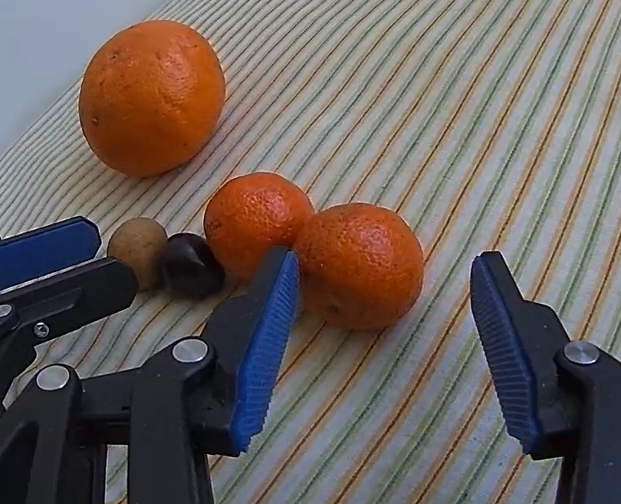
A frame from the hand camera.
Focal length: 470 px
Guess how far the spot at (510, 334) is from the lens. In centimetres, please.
Its depth is about 8.3cm.
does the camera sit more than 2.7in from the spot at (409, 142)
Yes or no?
yes
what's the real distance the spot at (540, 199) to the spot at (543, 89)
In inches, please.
Just about 2.0in.
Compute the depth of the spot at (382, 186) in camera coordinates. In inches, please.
Looks like 6.6in.
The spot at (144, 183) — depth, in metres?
Maybe 0.208m.
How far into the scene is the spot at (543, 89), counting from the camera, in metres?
Approximately 0.159m.
